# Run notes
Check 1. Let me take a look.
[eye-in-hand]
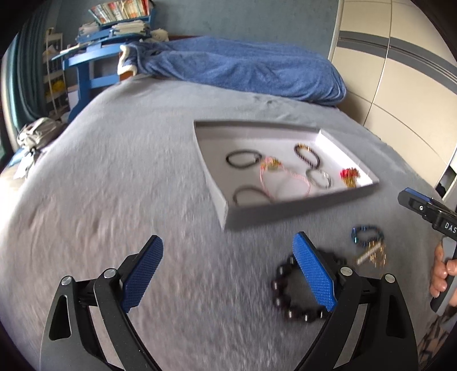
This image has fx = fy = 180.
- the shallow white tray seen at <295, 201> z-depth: 16 centimeters
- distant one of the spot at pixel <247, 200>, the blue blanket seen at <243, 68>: the blue blanket seen at <243, 68>
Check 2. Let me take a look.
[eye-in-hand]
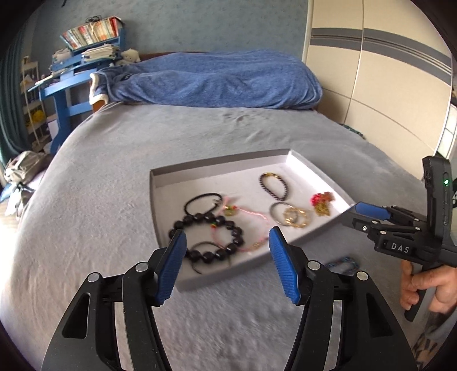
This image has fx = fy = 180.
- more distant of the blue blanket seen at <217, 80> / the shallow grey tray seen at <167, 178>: the blue blanket
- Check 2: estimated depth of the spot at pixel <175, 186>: 29 centimeters
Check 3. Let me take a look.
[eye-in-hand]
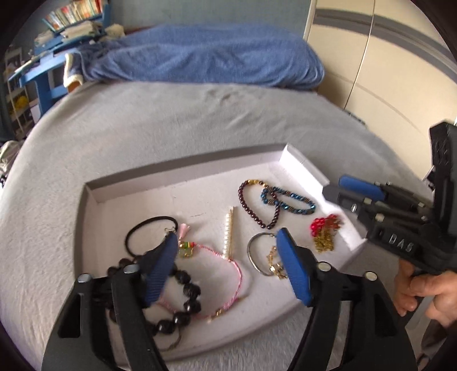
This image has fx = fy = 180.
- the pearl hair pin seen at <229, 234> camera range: 18 centimeters
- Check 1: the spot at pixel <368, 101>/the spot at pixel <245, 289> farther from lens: the spot at pixel <368, 101>
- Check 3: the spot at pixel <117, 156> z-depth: 25 centimeters
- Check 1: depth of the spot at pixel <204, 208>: 18 centimeters
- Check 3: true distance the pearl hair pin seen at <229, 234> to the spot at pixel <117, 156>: 22 centimeters
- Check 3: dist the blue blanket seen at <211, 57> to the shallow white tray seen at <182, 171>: 73 centimeters
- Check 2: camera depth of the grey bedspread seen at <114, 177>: 29 centimeters
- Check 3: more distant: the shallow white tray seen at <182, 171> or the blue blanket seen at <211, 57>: the blue blanket
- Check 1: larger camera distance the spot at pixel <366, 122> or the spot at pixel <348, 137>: the spot at pixel <366, 122>
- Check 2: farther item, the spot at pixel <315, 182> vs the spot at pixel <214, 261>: the spot at pixel <315, 182>
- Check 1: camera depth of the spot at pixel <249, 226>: 17 centimeters
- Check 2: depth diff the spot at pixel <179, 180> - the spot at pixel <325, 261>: 10 centimeters
